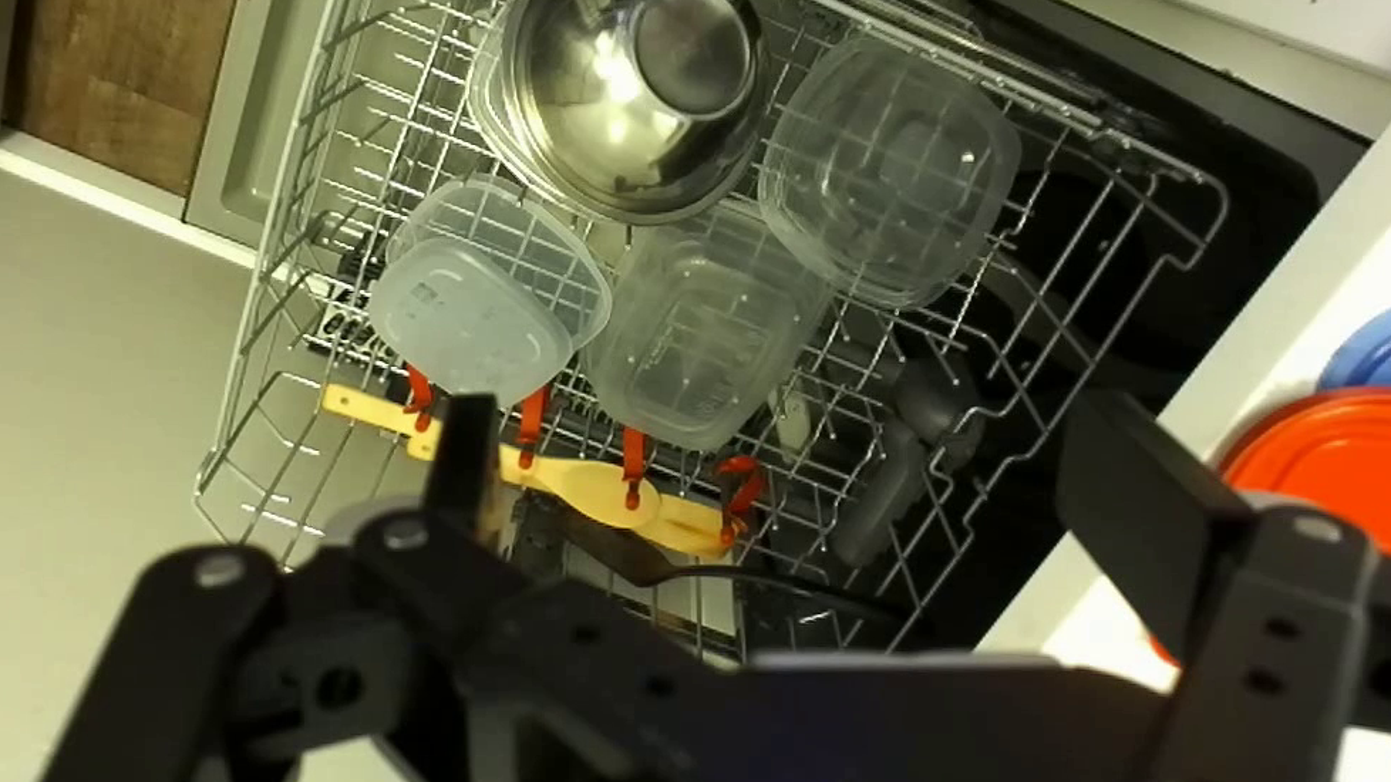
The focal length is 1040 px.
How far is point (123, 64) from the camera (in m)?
1.51
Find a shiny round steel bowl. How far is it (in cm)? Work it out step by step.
Location: (629, 88)
Endpoints: (501, 43), (761, 121)
Size in pixels = √((761 - 501)² + (121 - 43)²) = 271 px
Physical size ≈ 17.4 cm
Depth = focal length · physical size / size in pixels = 1040 · 17.4 / 271 = 66.8 cm
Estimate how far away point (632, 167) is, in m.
0.67
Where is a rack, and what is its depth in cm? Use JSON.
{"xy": [1047, 290], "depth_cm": 75.6}
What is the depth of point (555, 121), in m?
0.67
